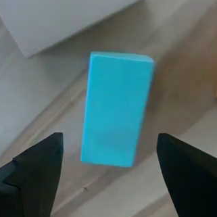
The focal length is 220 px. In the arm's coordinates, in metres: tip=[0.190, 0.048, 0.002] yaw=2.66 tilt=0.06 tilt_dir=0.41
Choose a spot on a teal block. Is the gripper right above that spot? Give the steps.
Teal block: pixel (117, 109)
Spot straight below the gripper: (114, 144)
Error right in the picture ≈ 0.001 m
Error up in the picture ≈ 0.022 m
Picture right, in the arm's axes = (cos(yaw), sin(yaw)) = (cos(2.66), sin(2.66)) = (-0.886, 0.463)
Picture up, in the arm's axes = (-sin(yaw), cos(yaw)) = (-0.463, -0.886)
Move = error right · picture right + error up · picture up = 0.001 · (-0.886, 0.463) + 0.022 · (-0.463, -0.886) = (-0.011, -0.019) m
New position = tip + move = (0.190, 0.048) + (-0.011, -0.019) = (0.179, 0.029) m
Length of the move = √((-0.011)² + (-0.019)²) = 0.022 m
Lined up (within 0.02 m)? 0.022 ≥ 0.02, so no
